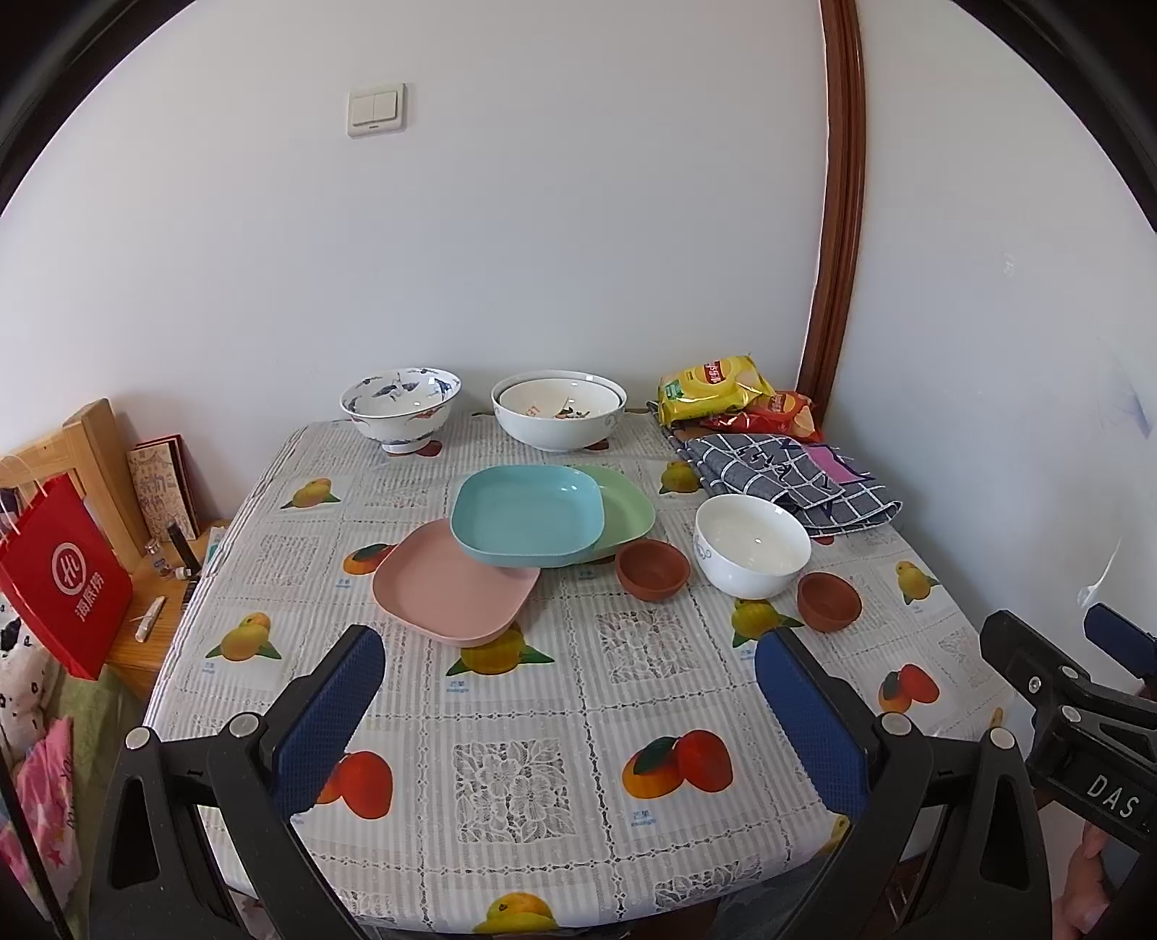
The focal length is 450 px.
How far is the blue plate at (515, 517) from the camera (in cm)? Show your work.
Physical size ≈ 14.5 cm
Edge pixels: (451, 516), (604, 516)
Size in the image = 604 - 451 = 153 px
Distance = focal length · physical size / size in the image = 450 · 14.5 / 153 = 42.6 cm
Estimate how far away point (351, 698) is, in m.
0.087
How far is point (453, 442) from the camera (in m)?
0.639
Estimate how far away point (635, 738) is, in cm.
29.4
